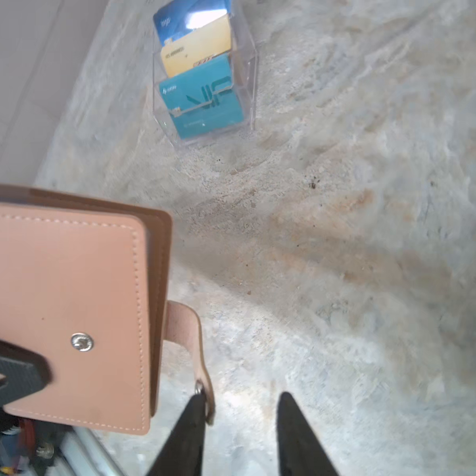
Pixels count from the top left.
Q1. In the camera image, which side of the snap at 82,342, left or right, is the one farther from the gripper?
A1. Left.

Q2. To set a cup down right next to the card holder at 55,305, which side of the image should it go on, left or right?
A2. Left.

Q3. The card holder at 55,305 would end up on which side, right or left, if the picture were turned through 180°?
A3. Right.

